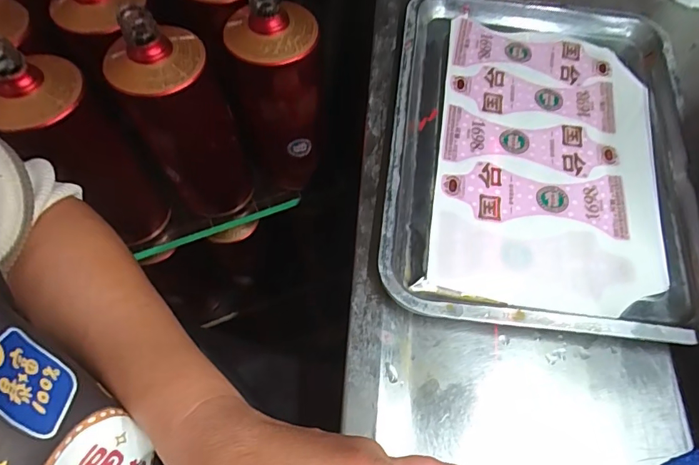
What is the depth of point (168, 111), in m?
0.412
